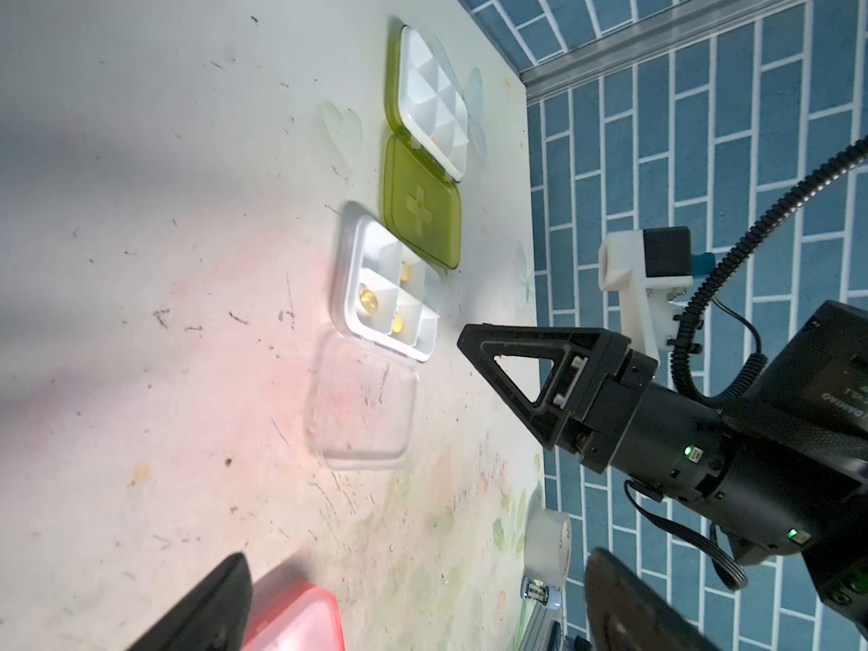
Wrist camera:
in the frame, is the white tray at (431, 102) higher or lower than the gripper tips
Higher
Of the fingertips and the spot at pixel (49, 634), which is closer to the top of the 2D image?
The fingertips
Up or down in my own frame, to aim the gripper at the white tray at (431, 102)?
up
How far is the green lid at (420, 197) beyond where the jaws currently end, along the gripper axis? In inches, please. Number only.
9.0
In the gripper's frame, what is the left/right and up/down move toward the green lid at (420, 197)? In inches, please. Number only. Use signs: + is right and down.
0.1, -2.3
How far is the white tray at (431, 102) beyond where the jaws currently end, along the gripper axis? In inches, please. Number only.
9.7
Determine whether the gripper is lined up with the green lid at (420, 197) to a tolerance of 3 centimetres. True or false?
False
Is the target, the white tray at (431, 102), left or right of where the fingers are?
right
